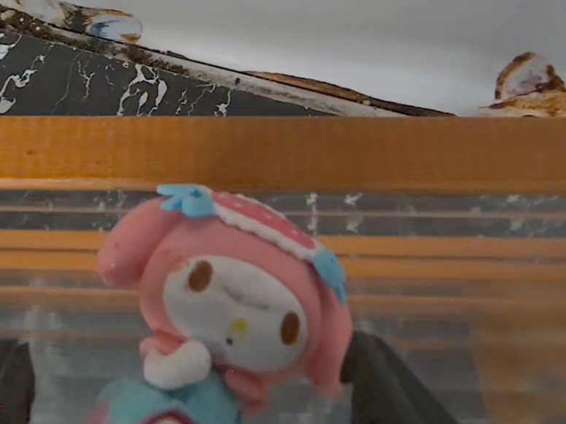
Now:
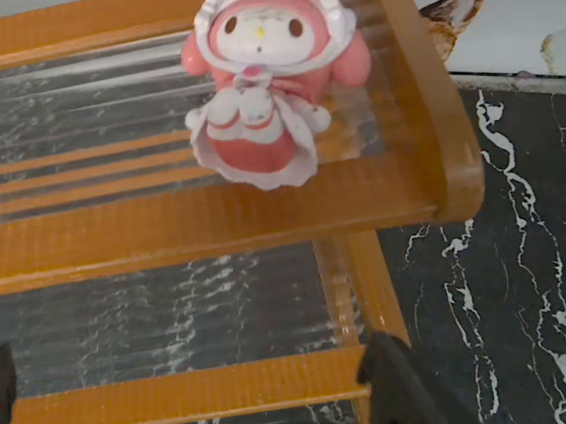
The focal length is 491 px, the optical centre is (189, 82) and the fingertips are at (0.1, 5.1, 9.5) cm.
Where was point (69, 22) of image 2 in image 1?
[508, 154]
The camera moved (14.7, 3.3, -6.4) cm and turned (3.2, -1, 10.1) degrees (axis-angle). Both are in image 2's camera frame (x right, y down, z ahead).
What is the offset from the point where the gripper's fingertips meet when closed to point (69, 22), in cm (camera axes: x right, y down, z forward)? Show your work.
Same point in image 1: (508, 154)
Lens distortion: small
Without the rotation = (508, 154) rotated by (-3.2, 1, -10.1) degrees = (533, 124)
Shift in x = 533 - 69 = 464 px
Pixels from centre = 533 - 189 = 344 px
Depth = (focal length * move right - pixels from centre * move ahead) / shift = (491 * 14.7 - 344 * (-6.4)) / 464 = (7217.7 - (-2201.6)) / 464 = 9419.3 / 464 = 20.3 cm
Right of the camera ~ -4.9 cm
Down from the camera ~ -2.3 cm
Offset = (right, down, depth) - fingertips = (-4.9, -2.3, 20.3) - (0.1, 5.1, 9.5) = (-5.0, -7.4, 10.8) cm
Would closing now pinch that exact spot? no
